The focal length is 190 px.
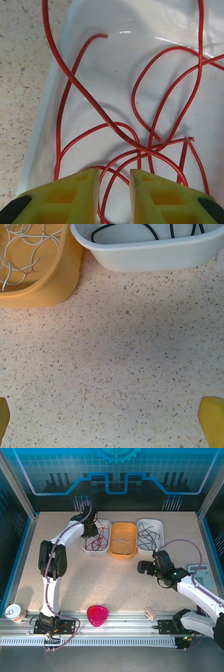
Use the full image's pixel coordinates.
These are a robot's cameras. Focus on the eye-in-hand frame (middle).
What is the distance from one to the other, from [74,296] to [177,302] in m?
0.124

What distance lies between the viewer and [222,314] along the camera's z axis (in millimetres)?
197

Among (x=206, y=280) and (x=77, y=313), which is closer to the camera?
(x=206, y=280)

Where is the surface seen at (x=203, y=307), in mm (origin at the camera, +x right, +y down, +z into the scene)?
(95, -29, 203)

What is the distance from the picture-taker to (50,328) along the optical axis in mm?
240

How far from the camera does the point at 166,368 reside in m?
0.198

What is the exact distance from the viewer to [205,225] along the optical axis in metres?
0.214

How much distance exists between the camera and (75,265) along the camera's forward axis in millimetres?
218

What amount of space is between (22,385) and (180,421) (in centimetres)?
18.3

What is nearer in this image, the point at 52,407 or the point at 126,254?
the point at 126,254

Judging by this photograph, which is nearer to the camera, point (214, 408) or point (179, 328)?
point (214, 408)

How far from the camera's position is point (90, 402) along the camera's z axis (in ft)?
0.680

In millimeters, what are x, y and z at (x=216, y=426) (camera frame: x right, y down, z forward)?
(44, 38, 83)

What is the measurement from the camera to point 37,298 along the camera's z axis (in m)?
0.201

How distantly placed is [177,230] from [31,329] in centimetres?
21.5

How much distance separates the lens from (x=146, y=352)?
206 mm

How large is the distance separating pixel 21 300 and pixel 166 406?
0.186 metres
